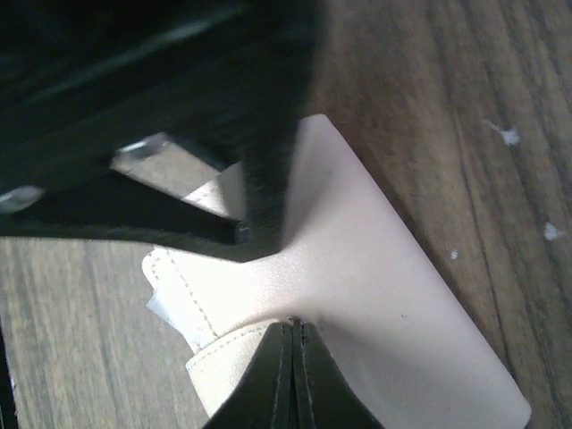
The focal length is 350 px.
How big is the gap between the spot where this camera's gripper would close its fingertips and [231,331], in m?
0.020

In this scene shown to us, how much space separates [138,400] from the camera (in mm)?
126

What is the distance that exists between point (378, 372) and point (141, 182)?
3.20 inches

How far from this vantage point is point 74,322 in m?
0.131

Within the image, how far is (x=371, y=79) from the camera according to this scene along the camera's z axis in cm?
11.9

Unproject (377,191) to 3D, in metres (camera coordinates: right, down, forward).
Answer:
(0.029, -0.007, 0.108)

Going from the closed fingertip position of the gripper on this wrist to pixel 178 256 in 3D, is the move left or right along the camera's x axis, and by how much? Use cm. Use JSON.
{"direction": "left", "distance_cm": 3.6}

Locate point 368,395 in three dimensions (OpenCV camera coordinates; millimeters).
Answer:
(24, 52, 99)

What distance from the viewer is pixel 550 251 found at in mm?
109

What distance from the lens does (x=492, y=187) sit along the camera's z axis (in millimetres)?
112

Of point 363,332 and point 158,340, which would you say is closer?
point 363,332

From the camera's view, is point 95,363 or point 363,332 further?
point 95,363

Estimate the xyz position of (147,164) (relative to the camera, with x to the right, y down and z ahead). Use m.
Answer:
(-0.051, -0.018, 0.129)

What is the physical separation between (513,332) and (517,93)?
7.7cm

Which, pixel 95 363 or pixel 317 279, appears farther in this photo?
pixel 95 363

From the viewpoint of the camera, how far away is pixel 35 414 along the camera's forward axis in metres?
0.132

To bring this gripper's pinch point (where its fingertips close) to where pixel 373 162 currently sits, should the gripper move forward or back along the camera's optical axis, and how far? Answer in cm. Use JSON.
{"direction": "forward", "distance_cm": 2.3}

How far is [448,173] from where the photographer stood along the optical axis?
114 mm

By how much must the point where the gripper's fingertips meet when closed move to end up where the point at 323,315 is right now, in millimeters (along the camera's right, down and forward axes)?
(10, -5, 7)

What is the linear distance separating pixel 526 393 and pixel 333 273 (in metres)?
0.074

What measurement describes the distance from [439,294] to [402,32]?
87 millimetres

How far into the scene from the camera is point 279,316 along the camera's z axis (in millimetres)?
103

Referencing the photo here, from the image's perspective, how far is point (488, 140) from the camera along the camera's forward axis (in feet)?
0.371

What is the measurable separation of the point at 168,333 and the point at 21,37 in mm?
115

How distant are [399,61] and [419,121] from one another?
22 mm
